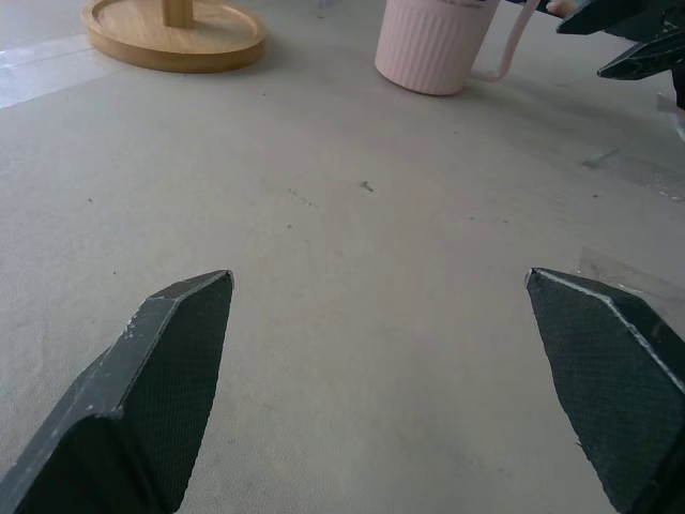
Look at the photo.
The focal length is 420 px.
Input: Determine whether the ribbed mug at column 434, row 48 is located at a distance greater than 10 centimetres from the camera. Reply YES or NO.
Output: YES.
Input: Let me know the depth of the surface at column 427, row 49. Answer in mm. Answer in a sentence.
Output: The surface at column 427, row 49 has a depth from the camera of 292 millimetres.
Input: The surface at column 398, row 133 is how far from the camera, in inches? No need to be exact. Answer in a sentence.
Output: From the viewpoint of this photo, the surface at column 398, row 133 is 11 inches away.
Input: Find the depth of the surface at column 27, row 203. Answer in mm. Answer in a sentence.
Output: The range from the camera to the surface at column 27, row 203 is 166 millimetres.
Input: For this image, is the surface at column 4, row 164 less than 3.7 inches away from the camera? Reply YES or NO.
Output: NO.
